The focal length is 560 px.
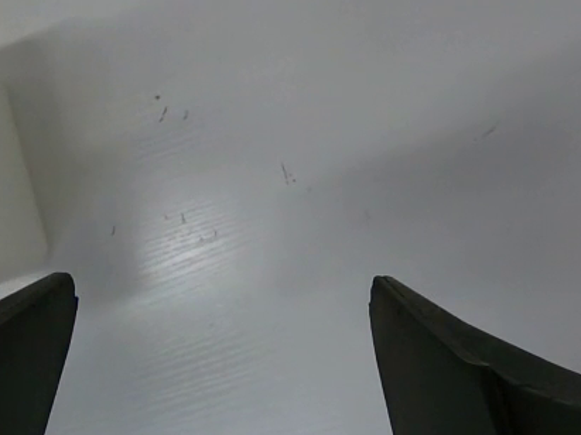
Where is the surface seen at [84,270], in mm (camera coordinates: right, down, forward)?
(-134, 35, 351)

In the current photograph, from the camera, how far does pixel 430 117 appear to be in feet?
1.102

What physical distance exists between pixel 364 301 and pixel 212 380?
4.25 inches

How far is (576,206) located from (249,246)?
192 millimetres

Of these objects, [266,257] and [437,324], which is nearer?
[437,324]

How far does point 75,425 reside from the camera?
35.6cm

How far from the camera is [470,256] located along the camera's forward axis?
0.339 m

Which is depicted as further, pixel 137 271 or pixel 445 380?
pixel 137 271

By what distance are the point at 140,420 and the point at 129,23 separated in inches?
10.06

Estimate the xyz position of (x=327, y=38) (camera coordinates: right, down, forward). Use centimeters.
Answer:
(2.1, -10.8, 33.6)

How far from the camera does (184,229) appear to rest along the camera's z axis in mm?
346

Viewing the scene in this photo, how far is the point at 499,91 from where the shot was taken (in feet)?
1.093

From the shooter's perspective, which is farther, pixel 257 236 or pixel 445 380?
pixel 257 236

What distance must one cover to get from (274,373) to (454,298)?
0.118 meters

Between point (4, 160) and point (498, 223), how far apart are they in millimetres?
295

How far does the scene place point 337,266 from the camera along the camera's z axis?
0.343m

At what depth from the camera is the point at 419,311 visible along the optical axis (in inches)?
4.55

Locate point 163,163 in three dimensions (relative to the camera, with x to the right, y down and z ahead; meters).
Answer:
(-0.081, -0.034, 0.345)

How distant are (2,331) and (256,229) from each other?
246 mm

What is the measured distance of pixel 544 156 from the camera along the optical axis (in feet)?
1.095

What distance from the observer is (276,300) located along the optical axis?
346mm
